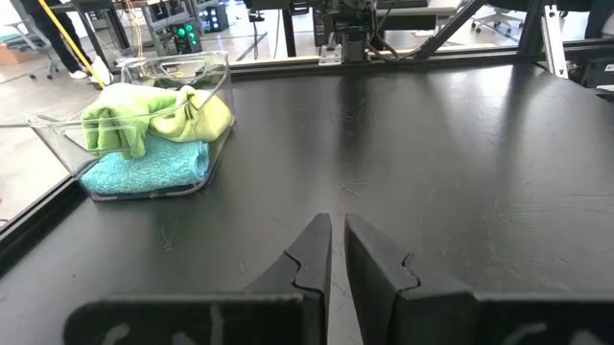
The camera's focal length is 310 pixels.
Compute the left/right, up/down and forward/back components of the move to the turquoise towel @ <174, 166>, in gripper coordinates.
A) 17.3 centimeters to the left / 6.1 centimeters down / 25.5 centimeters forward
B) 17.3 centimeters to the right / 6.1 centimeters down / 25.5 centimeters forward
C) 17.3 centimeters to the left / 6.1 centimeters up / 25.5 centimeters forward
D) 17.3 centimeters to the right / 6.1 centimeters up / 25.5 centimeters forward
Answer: A
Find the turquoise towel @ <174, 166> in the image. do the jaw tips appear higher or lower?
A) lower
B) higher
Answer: A
